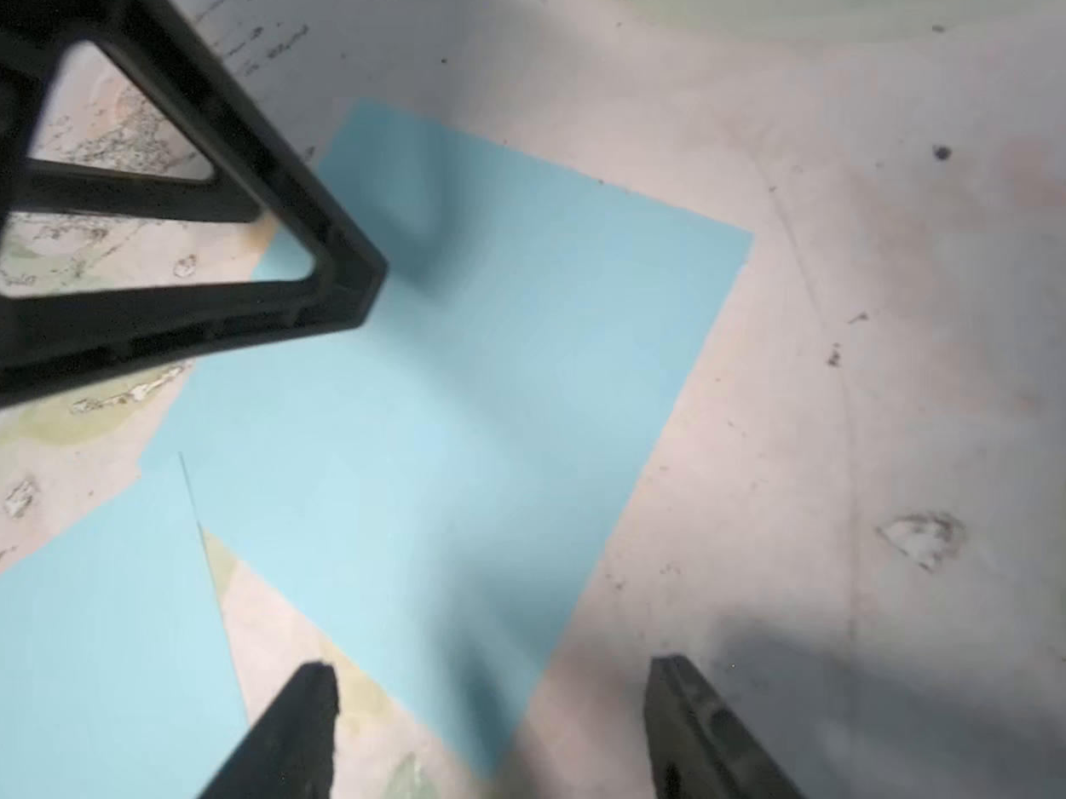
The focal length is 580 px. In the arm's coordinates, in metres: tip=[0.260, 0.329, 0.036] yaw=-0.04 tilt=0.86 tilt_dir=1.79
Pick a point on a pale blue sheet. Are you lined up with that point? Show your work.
Pale blue sheet: at (414, 461)
Spot straight below the gripper: (514, 665)
Offset right in the image ≈ -0.024 m
Offset up in the image ≈ 0.039 m
Image right, in the arm's axes = (cos(yaw), sin(yaw)) = (cos(-0.04), sin(-0.04)) = (0.999, -0.040)
Image up, in the arm's axes = (-sin(yaw), cos(yaw)) = (0.040, 0.999)
Move = offset right × image right + offset up × image up = -0.024 × (0.999, -0.040) + 0.039 × (0.040, 0.999) = (-0.022, 0.040) m
New position = tip + move = (0.260, 0.329) + (-0.022, 0.040) = (0.238, 0.369) m
Length of the move = √((-0.022)² + 0.040²) = 0.046 m
Lined up (within 0.02 m)? 0.046 ≥ 0.02, so no
